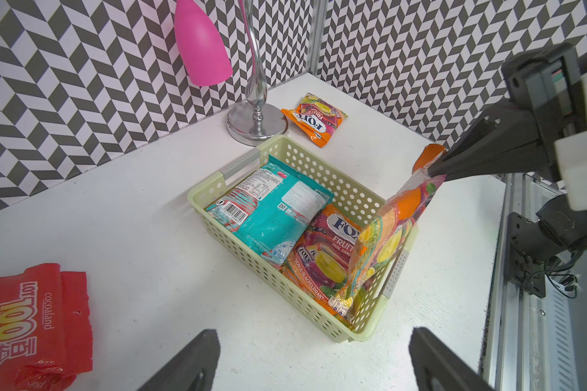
Q1. how much further does the gripper need to advance to be level with the red bag at pixel (51, 326)
A1. 0.088 metres

Q2. how much further does the gripper need to advance to be level with the basket at pixel (358, 202)
A2. 0.303 metres

Q3. how much further does the gripper need to advance to be level with the teal bag at pixel (269, 209)
A3. 0.243 metres

Q4. How far is the red bag at pixel (51, 326) laterally from where the fingertips are?
A4. left by 0.259 metres

Q5. Compute the lateral displacement of the teal bag at pixel (269, 209) from the center of the fingertips.
A5. left by 0.050 metres

